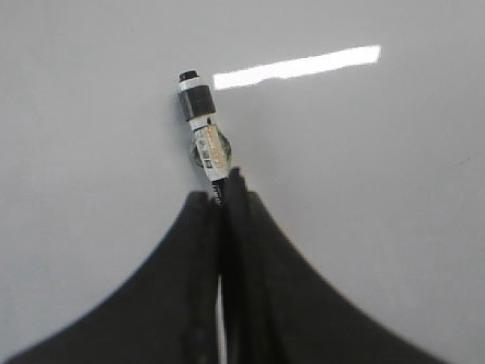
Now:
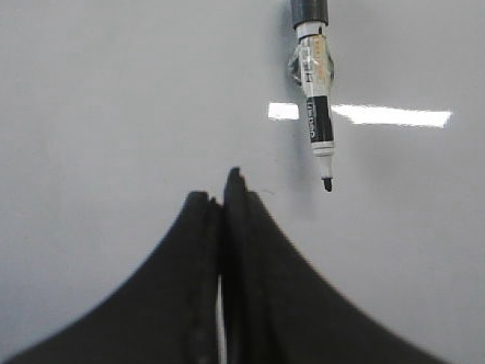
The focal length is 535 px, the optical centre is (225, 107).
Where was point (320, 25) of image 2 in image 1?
[208, 116]
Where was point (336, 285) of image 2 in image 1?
hidden
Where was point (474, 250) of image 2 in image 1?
[376, 269]
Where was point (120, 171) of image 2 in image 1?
[62, 279]
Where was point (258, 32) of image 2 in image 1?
[157, 126]
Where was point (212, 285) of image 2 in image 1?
on the gripper
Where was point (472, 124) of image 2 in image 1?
[354, 164]
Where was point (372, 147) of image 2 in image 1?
[276, 203]
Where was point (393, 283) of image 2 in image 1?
hidden
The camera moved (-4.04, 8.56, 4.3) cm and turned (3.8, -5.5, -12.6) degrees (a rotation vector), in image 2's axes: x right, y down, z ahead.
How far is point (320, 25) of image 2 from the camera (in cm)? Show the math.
Match in image 1: (208, 116)
Lens distortion: small
Corrected for the turn = (208, 116) rotated by (-3.8, 5.5, 12.6) degrees = (254, 153)
Disparity in y = 153 - 25 = 128 px
Pixels from centre = 153 - 107 = 46 px
Depth = (focal length × move down - pixels from centre × move ahead) / disparity = (535 × 8.56 - 46 × 4.3) / 128 = (4579.6 - 197.8) / 128 = 4381.8 / 128 = 34.2 cm
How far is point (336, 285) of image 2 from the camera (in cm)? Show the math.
Match in image 1: hidden, so can't triangulate
Estimated depth ≈ 35.1 cm
